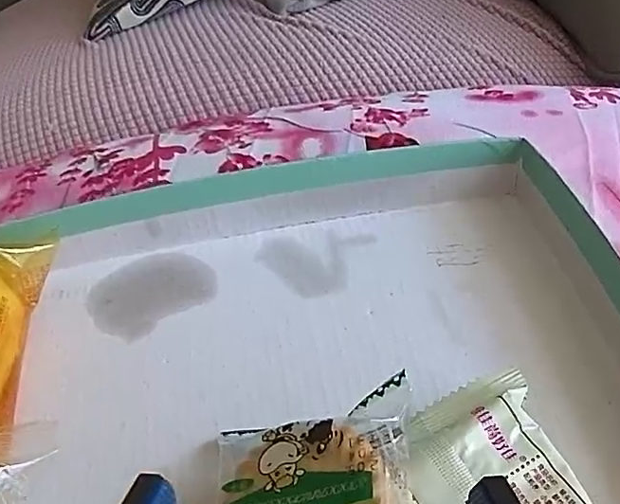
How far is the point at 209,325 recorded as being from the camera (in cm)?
22.3

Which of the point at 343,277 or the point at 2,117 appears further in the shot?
the point at 2,117

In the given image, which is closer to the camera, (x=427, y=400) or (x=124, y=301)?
(x=427, y=400)

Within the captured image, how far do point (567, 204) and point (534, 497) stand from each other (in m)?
0.129

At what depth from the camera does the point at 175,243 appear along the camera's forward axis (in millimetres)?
259

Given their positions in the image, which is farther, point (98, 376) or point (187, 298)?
point (187, 298)

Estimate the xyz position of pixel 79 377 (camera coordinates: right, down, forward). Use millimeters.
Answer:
(-89, 47, 209)

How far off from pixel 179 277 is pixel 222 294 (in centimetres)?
2.3

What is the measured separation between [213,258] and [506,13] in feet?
1.106

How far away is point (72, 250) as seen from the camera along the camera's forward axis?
254 millimetres

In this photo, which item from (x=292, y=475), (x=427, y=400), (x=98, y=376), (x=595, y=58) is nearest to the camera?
(x=292, y=475)

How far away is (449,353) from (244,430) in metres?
0.077

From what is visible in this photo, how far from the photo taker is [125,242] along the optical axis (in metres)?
0.256

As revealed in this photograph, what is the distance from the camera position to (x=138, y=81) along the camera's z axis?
1.325ft

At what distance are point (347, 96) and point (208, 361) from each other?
224 millimetres

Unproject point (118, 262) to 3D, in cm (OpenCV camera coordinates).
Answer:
(-8.6, 0.4, 25.5)

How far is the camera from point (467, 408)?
0.160 m

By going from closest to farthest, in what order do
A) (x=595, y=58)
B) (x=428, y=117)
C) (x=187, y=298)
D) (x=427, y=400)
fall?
(x=427, y=400) < (x=187, y=298) < (x=428, y=117) < (x=595, y=58)

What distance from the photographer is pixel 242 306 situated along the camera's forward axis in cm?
22.9

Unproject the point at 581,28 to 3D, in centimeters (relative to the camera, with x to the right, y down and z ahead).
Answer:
(21.3, -18.4, 40.6)

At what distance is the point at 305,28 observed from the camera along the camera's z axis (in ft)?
1.397

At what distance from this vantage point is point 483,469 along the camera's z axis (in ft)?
0.477

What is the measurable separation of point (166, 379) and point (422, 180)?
14.0 centimetres
